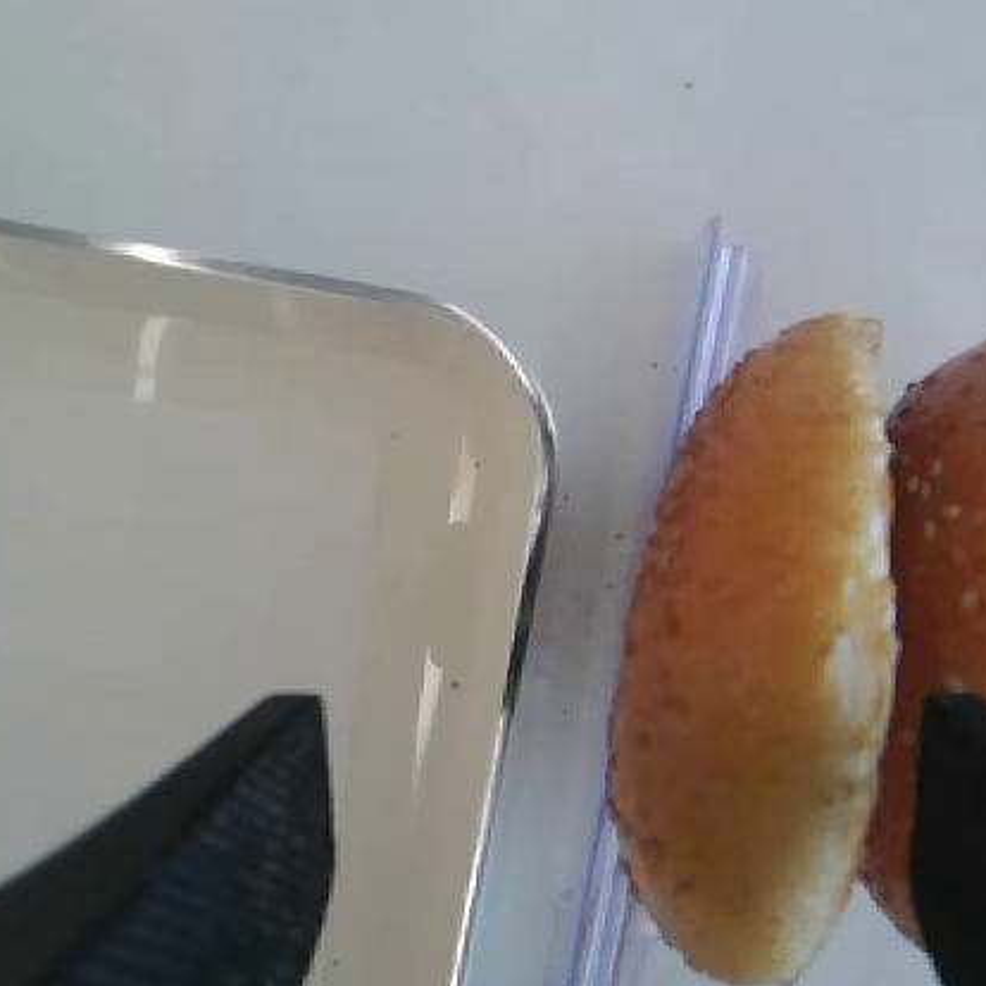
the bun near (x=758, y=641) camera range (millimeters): 132
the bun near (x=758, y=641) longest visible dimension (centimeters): 8.4
